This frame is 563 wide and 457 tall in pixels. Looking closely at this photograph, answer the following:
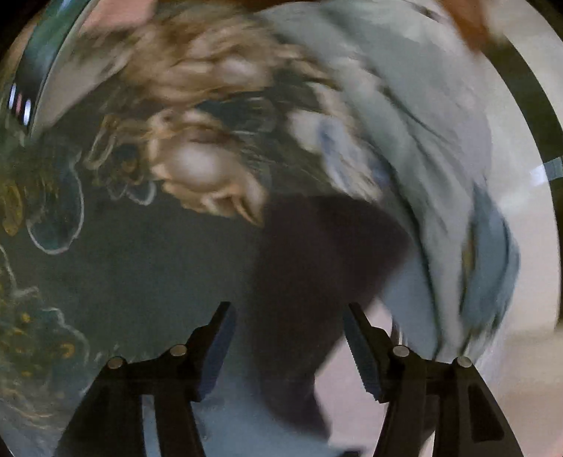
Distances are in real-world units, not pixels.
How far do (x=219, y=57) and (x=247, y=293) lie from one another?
10.02 inches

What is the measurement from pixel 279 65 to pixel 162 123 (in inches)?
7.76

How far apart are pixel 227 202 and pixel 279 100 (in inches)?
5.86

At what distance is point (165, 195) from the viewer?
0.488 feet

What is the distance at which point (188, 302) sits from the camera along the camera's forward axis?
0.141m

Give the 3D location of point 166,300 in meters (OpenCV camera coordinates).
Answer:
(-0.077, 0.047, 0.133)

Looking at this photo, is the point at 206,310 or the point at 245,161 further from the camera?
the point at 245,161

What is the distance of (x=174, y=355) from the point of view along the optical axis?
0.069 meters

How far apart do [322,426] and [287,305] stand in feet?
0.468

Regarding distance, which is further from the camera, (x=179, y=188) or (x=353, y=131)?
(x=353, y=131)

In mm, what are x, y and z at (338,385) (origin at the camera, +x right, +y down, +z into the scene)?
(58, 159, 188)

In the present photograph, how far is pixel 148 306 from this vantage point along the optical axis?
12.5 cm

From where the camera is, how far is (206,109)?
7.21 inches

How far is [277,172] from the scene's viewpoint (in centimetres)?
21.1

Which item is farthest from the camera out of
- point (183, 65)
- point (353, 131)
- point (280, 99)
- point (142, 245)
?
point (353, 131)

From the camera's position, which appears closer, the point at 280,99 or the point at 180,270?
the point at 180,270

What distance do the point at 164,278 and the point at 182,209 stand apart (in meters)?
0.051

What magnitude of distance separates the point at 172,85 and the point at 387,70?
0.300 meters

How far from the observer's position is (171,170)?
153mm

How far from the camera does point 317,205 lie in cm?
22.5

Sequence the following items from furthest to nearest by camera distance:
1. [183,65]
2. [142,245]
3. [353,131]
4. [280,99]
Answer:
1. [353,131]
2. [280,99]
3. [183,65]
4. [142,245]

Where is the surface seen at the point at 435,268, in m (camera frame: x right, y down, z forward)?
(0.251, 0.061, 0.308)

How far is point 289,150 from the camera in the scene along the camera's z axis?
225 millimetres
